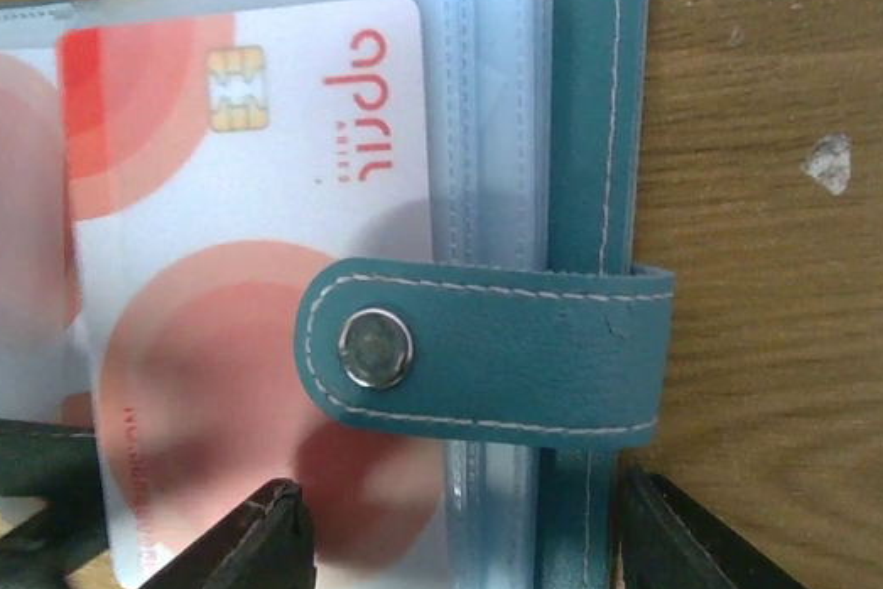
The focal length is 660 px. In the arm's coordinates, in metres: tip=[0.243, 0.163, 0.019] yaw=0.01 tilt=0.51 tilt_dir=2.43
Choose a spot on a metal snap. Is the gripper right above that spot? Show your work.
Metal snap: at (377, 340)
Where the gripper would land: (466, 514)
Error right in the image ≈ -0.004 m
Error up in the image ≈ 0.029 m
Image right, in the arm's axes = (cos(yaw), sin(yaw)) = (cos(0.01), sin(0.01)) = (1.000, 0.010)
Image up, in the arm's axes = (-sin(yaw), cos(yaw)) = (-0.010, 1.000)
Move = error right × image right + error up × image up = -0.004 × (1.000, 0.010) + 0.029 × (-0.010, 1.000) = (-0.004, 0.029) m
New position = tip + move = (0.243, 0.163) + (-0.004, 0.029) = (0.239, 0.192) m
Distance to move = √((-0.004)² + 0.029²) = 0.029 m
Lined up (within 0.02 m)? 0.029 ≥ 0.02, so no
